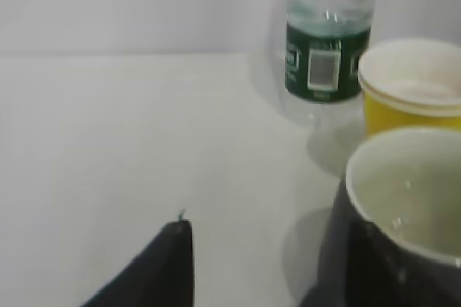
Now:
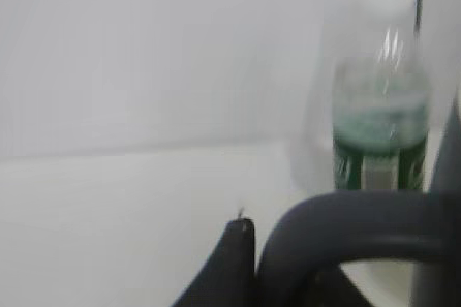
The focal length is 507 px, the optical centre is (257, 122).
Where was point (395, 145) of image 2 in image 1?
[339, 33]
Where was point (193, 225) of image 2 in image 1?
[155, 112]
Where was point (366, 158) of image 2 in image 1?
[312, 44]
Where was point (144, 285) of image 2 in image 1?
[105, 153]
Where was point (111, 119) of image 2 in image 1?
[80, 20]
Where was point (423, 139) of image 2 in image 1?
[366, 30]
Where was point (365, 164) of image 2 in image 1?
[311, 52]
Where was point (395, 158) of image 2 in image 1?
[338, 45]
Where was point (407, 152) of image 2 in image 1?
[350, 40]
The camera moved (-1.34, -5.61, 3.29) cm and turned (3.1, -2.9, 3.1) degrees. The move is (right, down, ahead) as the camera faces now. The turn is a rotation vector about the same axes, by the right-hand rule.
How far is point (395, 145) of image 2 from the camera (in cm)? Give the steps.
In image 1: (339, 33)
Lens distortion: small
Corrected for the turn = (339, 33) rotated by (-3.1, 2.9, -3.1) degrees = (361, 55)
Shift in y = 55 - 145 = -90 px
Pixels from centre = 55 - 122 = -67 px
Depth = (focal length * move down - pixels from centre * move ahead) / shift = (507 * (-5.61) - (-67) * 3.29) / (-90) = (-2844.27 - (-220.43)) / (-90) = -2623.84 / (-90) = 29.2 cm
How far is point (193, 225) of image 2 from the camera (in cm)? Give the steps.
In image 1: (155, 112)
Lens distortion: small
Corrected for the turn = (155, 112) rotated by (-3.1, 2.9, -3.1) degrees = (182, 144)
Shift in y = 144 - 225 = -81 px
Pixels from centre = 144 - 122 = 22 px
Depth = (focal length * move down - pixels from centre * move ahead) / shift = (507 * (-5.61) - 22 * 3.29) / (-81) = (-2844.27 - 72.38) / (-81) = -2916.65 / (-81) = 36.0 cm
